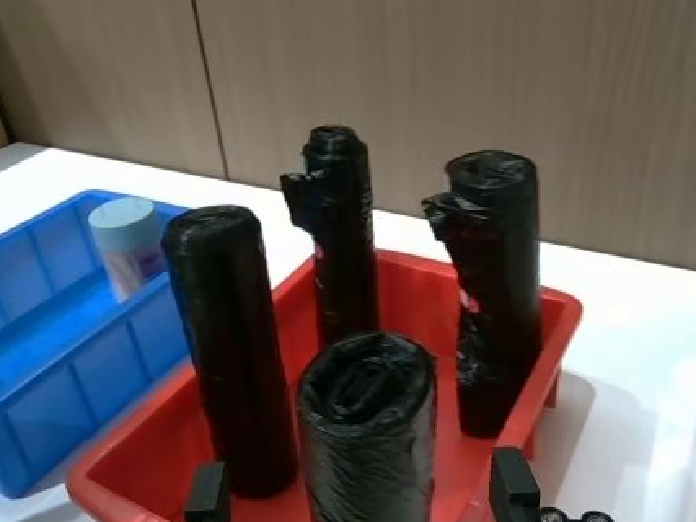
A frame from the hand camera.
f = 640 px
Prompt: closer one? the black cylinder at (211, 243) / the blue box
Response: the black cylinder

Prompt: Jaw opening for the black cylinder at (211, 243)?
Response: 4.1 centimetres

